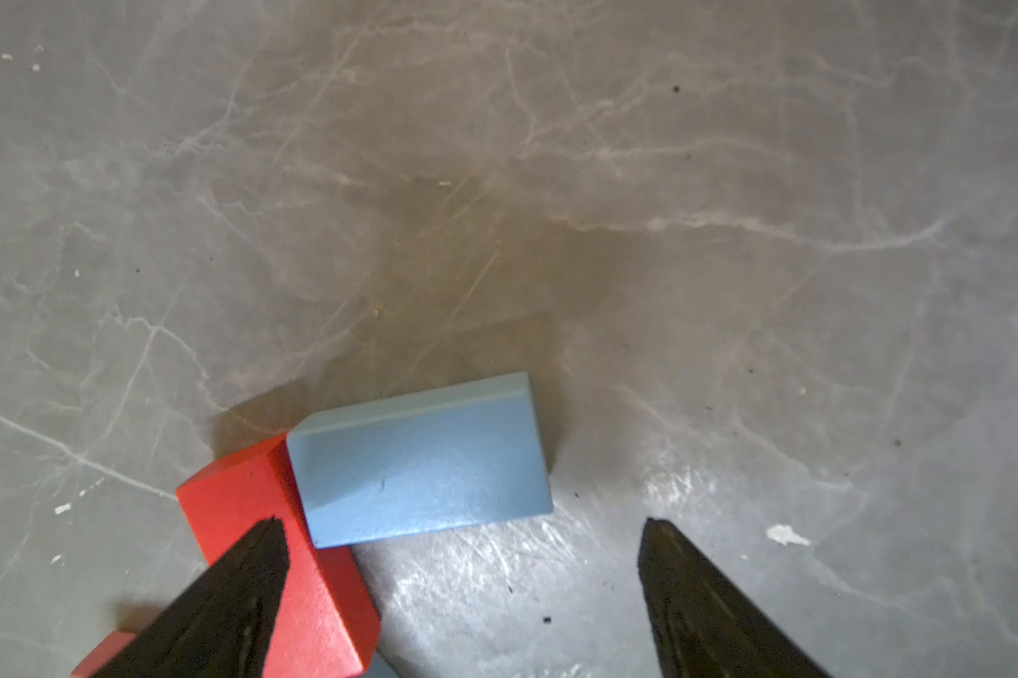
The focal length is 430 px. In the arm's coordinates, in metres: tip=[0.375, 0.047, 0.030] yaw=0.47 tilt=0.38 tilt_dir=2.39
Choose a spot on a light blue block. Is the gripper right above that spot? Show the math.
Light blue block: pixel (418, 464)
Going straight down, the gripper lands at: (461, 522)
Gap right in the picture ~ -0.010 m
Gap up in the picture ~ 0.013 m
Picture right, in the arm's axes = (cos(yaw), sin(yaw)) = (cos(0.47), sin(0.47)) = (0.892, 0.453)
Picture up, in the arm's axes = (-sin(yaw), cos(yaw)) = (-0.453, 0.892)
Move = gap right * picture right + gap up * picture up = -0.010 * (0.892, 0.453) + 0.013 * (-0.453, 0.892) = (-0.015, 0.007) m
Target = tip + move = (0.375, 0.047) + (-0.015, 0.007) = (0.360, 0.054) m
Length of the move = sqrt((-0.015)**2 + 0.007**2) = 0.017 m
Lined up (within 0.02 m)? 0.017 < 0.02, so yes
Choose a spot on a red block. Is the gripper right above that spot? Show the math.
Red block: pixel (306, 609)
Going straight down, the gripper lands at: (461, 522)
Gap right in the picture ~ -0.040 m
Gap up in the picture ~ -0.026 m
Picture right, in the arm's axes = (cos(yaw), sin(yaw)) = (cos(0.47), sin(0.47)) = (0.892, 0.453)
Picture up, in the arm's axes = (-sin(yaw), cos(yaw)) = (-0.453, 0.892)
Move = gap right * picture right + gap up * picture up = -0.040 * (0.892, 0.453) + (-0.026) * (-0.453, 0.892) = (-0.024, -0.041) m
Target = tip + move = (0.375, 0.047) + (-0.024, -0.041) = (0.351, 0.006) m
Length of the move = sqrt((-0.024)**2 + (-0.041)**2) = 0.048 m
Lined up (within 0.02 m)? 0.048 >= 0.02, so no
